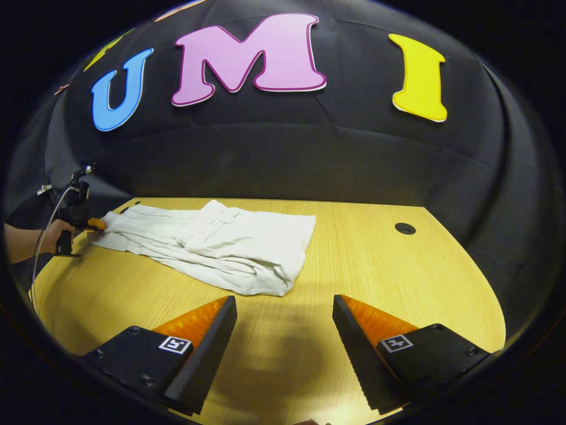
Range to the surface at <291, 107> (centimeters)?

Its depth is about 36.0 centimetres.

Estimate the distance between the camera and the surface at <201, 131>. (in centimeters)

Maybe 41.5 centimetres.

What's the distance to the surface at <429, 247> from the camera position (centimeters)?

Approximately 30.8 centimetres.

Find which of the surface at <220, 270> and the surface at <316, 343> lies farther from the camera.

The farther one is the surface at <220, 270>.

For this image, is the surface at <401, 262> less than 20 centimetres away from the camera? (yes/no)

No

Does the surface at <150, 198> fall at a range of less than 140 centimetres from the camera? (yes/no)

Yes

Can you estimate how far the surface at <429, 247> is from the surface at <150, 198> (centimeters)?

My estimate is 88.1 centimetres.

